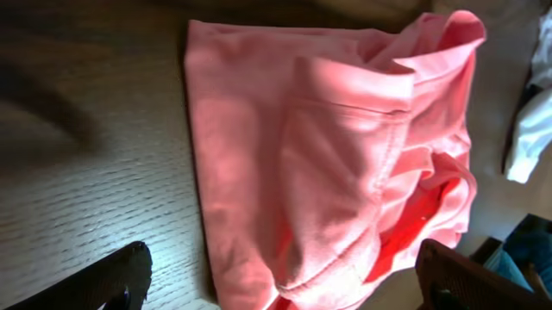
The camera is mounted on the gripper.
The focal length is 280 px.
Question: how far left-right is the pink cloth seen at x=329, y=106 relative to the hand
Answer: Right: 2.0 centimeters

Question: How far in front of the tool tip does the pink cloth sit along the tool axis, ignoring sideways offset?
Answer: Roughly 3.3 centimeters

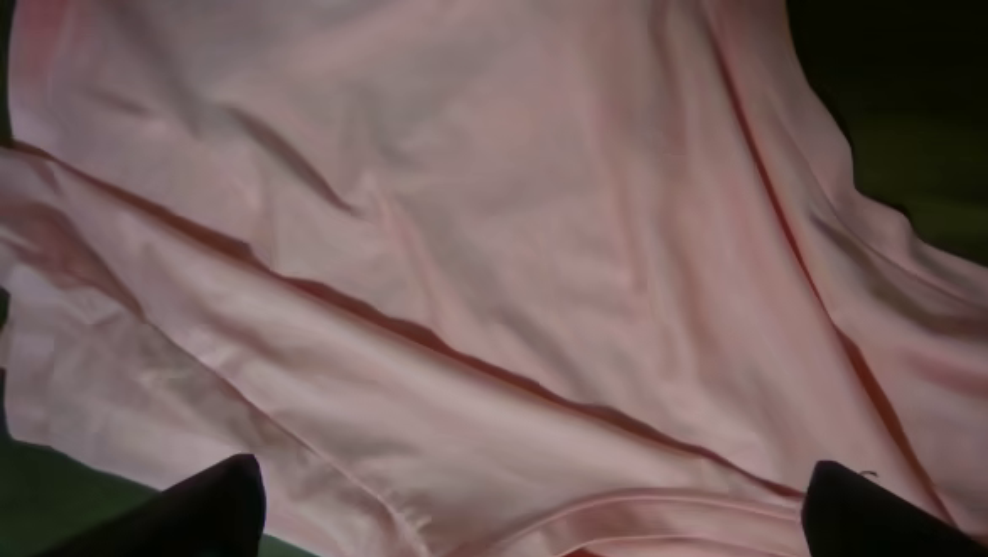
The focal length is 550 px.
Question: how far left-right is the pink cloth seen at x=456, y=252 relative to the hand
Answer: Left: 3.7 centimeters

Question: How far in front of the tool tip does the pink cloth sit along the tool axis, ignoring sideways offset?
Answer: Roughly 16.2 centimeters

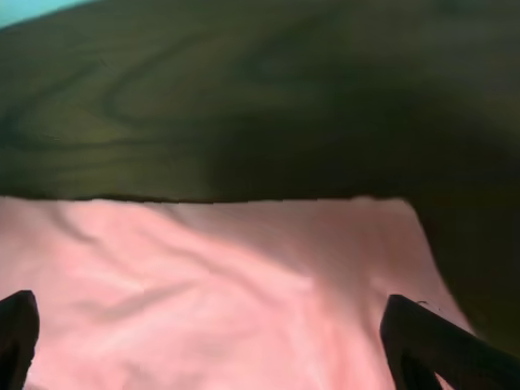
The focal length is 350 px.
Question: how far left-right is the pink cloth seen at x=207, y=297 relative to the hand
Answer: Left: 0.2 centimeters

Question: How far in front of the tool tip does the pink cloth sit along the tool axis, ignoring sideways offset?
Answer: Roughly 9.1 centimeters

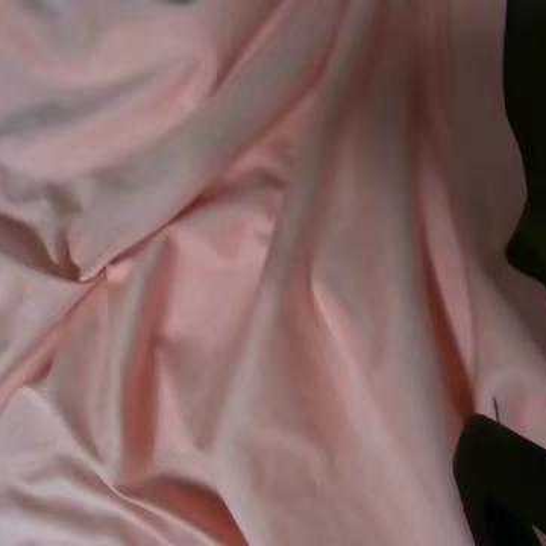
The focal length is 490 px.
Question: how far left-right is the pink cloth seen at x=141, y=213 relative to the hand
Answer: Left: 2.9 centimeters

Question: How far in front of the tool tip does the pink cloth sit along the tool axis, ignoring sideways offset?
Answer: Roughly 11.4 centimeters

